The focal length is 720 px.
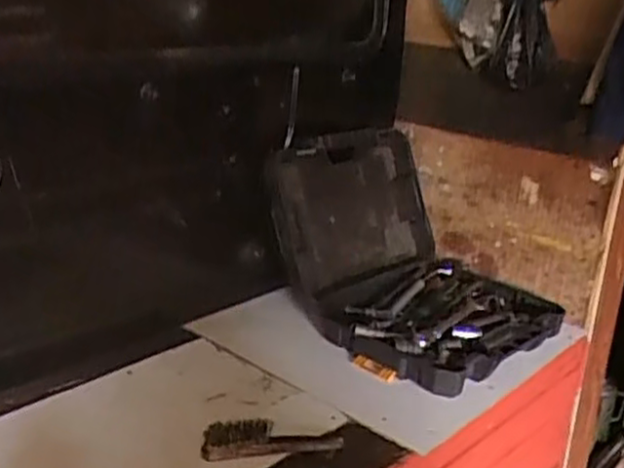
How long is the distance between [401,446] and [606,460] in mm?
1184

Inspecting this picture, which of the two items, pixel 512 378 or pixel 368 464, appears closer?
pixel 368 464

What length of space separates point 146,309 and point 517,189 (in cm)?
79.9

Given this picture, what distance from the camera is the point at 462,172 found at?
5.282ft

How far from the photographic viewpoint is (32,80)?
0.99 meters

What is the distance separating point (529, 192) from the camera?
4.952 ft

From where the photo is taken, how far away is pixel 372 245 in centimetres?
152.2

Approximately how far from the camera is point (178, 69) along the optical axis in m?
1.18

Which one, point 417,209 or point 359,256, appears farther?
point 417,209

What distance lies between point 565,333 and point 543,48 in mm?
548

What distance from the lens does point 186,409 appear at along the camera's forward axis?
1.14 metres

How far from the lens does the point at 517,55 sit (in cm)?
138.8

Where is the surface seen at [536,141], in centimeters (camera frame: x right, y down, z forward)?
(47.6, -19.5, 154.6)

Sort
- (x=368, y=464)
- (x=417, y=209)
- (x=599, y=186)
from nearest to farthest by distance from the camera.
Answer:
(x=368, y=464)
(x=599, y=186)
(x=417, y=209)

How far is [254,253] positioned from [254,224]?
0.247 feet

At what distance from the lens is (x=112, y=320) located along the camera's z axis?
1399mm

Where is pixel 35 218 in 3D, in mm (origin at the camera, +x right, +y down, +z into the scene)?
(-457, -25, 1165)

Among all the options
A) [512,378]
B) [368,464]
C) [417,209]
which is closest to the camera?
[368,464]

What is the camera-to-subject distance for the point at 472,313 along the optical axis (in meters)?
1.40

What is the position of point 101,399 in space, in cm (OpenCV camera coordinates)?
(-33.3, 26.2, 112.1)

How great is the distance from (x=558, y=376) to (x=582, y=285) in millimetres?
194

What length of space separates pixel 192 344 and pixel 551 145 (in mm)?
876

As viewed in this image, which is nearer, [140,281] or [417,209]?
[140,281]
